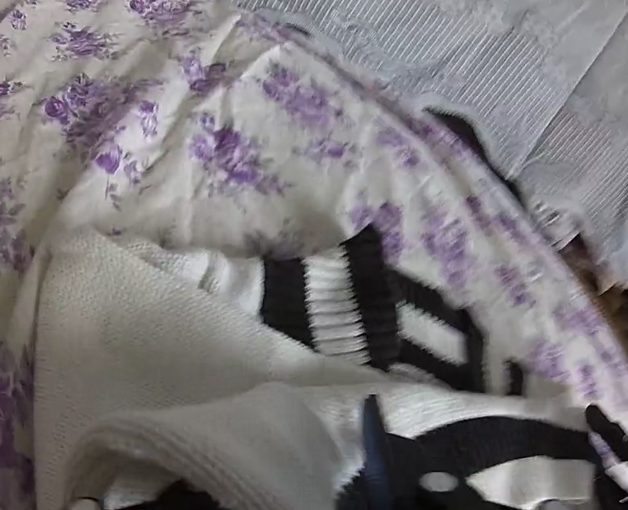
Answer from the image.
**What's the distance from my viewpoint to pixel x=477, y=272? Measure in centimeters.**
30.9 centimetres

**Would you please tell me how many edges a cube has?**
12 edges

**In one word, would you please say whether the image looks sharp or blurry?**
Blurry

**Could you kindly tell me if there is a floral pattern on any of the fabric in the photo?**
Yes, there is

**Find the distance between the white knit sweater at pixel x=171, y=333 and pixel x=264, y=34. Measure in centimeters.**
29.2 centimetres

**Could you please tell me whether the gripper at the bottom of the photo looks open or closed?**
It looks open

**Which is the more distant of pixel x=153, y=59 and the white knit sweater at pixel x=171, y=333?**
pixel x=153, y=59

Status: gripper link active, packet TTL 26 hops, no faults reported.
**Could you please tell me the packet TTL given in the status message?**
26 hops

